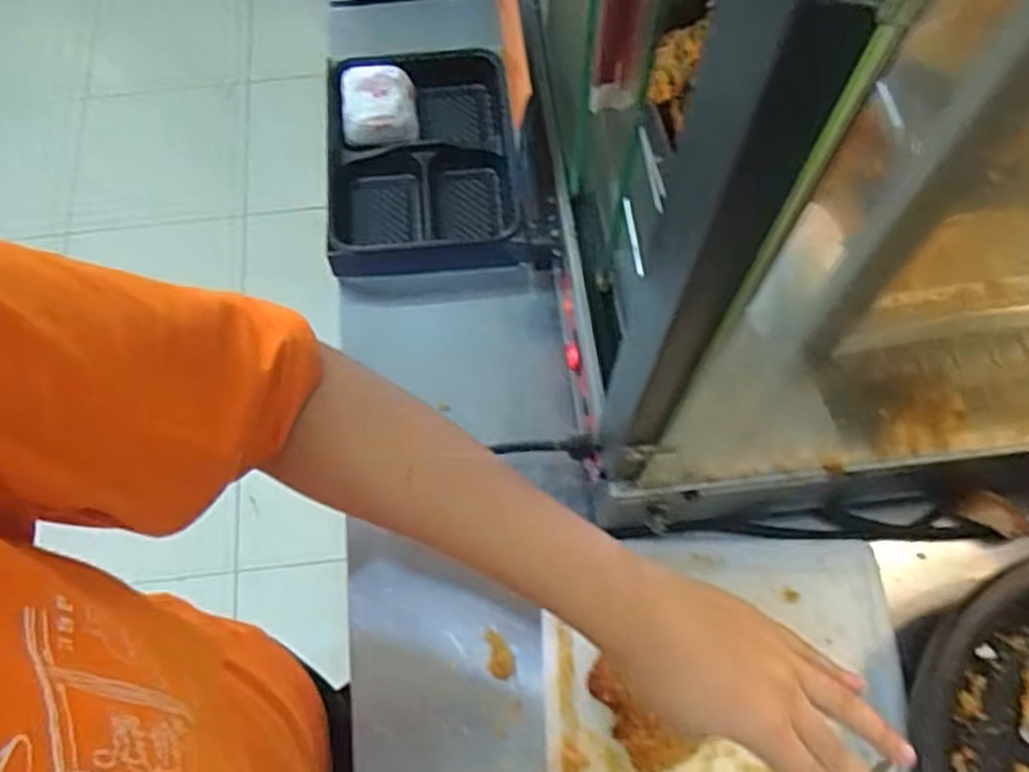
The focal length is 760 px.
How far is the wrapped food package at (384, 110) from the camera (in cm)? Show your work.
Edge pixels: (379, 64), (379, 147)
Real size ≈ 7.6 cm
Apparent size = 147 - 64 = 83 px
Depth = focal length · real size / apparent size = 760 · 7.6 / 83 = 69.6 cm
